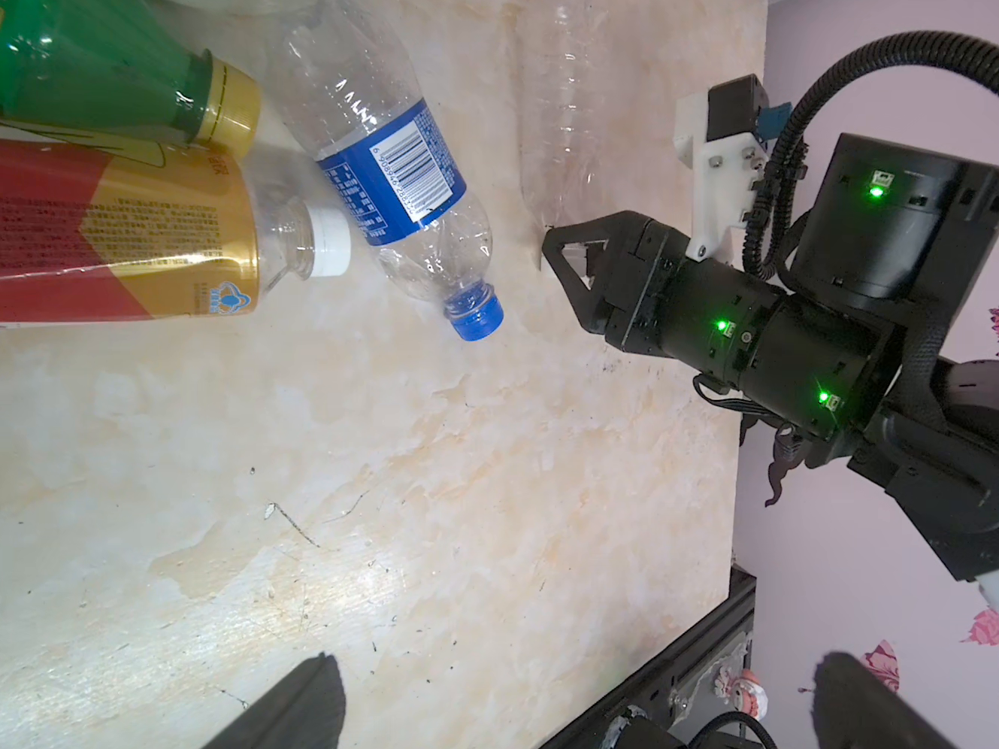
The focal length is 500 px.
Question: Counting pixel columns from the left edge, does the blue-labelled bottle at [342, 87] sit in a lower-numbered column than the green bottle at [46, 47]?
Options: yes | no
Answer: no

Question: Under the rule 'ignore the green bottle at [46, 47] unless it is the farther of it and the blue-labelled bottle at [342, 87] from the lens', is the green bottle at [46, 47] ignored?
Options: no | yes
Answer: yes

Question: In a camera frame with z pointing forward, is the z-offset from the green bottle at [46, 47] to the blue-labelled bottle at [342, 87] positive or negative?
Options: positive | negative
Answer: positive

Question: If I drag the blue-labelled bottle at [342, 87] straight toward the green bottle at [46, 47], which way does it move in the image, left or right?
Options: right | left
Answer: left

